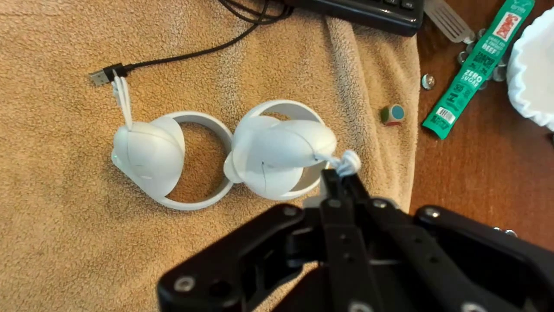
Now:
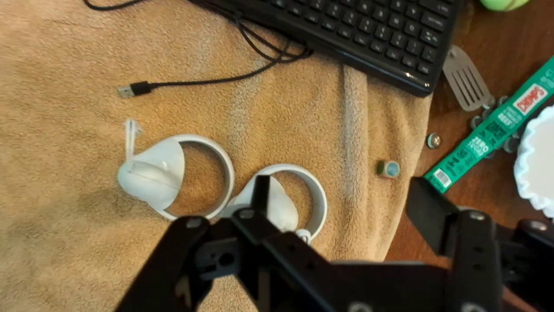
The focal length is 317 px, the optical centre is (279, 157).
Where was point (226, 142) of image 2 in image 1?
[221, 116]
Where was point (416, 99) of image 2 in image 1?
[403, 41]
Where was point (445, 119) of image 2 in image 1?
[433, 60]
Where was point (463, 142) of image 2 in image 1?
[456, 78]
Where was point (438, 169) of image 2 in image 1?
[440, 107]
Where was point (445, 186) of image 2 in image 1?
[450, 123]
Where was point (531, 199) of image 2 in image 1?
[535, 117]
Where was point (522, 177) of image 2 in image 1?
[521, 97]
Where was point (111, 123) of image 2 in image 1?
[87, 116]
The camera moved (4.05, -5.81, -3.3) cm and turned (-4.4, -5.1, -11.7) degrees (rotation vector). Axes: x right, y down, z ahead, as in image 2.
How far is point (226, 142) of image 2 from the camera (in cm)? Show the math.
In image 1: (221, 116)
Lens distortion: small
Corrected for the turn = (221, 116) rotated by (4.4, 5.1, 11.7) degrees = (261, 84)
Parallax in y = 84 - 142 = -58 px
Pixels from centre = 84 - 157 = -73 px
Depth = (focal length × move down - pixels from centre × move ahead) / parallax = (317 × (-5.81) - (-73) × (-3.3)) / (-58) = (-1841.77 - 240.9) / (-58) = -2082.67 / (-58) = 35.9 cm
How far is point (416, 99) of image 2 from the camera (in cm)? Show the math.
In image 1: (403, 41)
Lens distortion: small
Corrected for the turn = (403, 41) rotated by (4.4, 5.1, 11.7) degrees = (466, 40)
Parallax in y = 40 - 99 = -59 px
Pixels from centre = 40 - 157 = -117 px
Depth = (focal length × move down - pixels from centre × move ahead) / parallax = (317 × (-5.81) - (-117) × (-3.3)) / (-59) = (-1841.77 - 386.1) / (-59) = -2227.87 / (-59) = 37.8 cm
